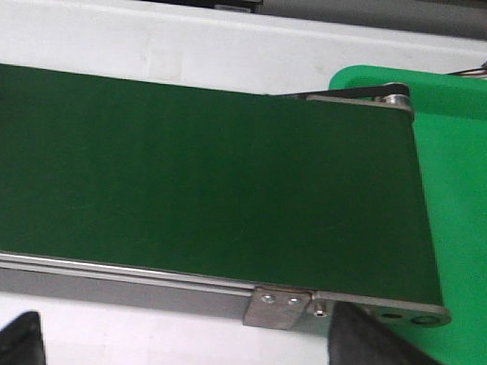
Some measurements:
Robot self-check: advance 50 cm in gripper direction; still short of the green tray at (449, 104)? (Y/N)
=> N
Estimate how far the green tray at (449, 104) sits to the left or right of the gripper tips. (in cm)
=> right: 23.0
